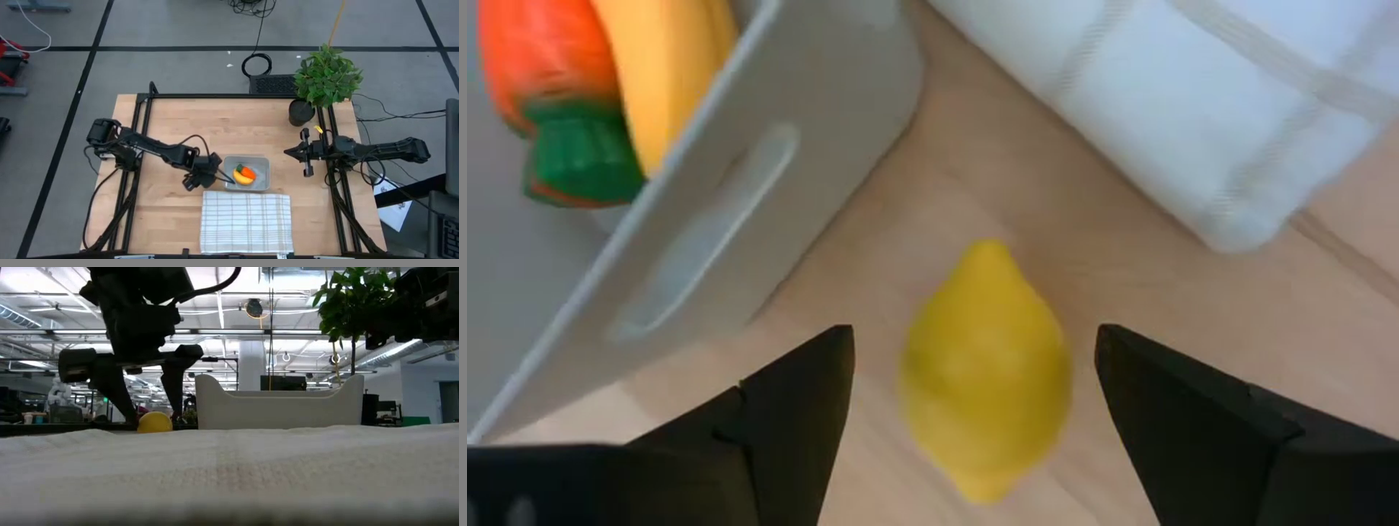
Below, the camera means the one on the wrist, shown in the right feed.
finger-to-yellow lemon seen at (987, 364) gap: 0.007 m.
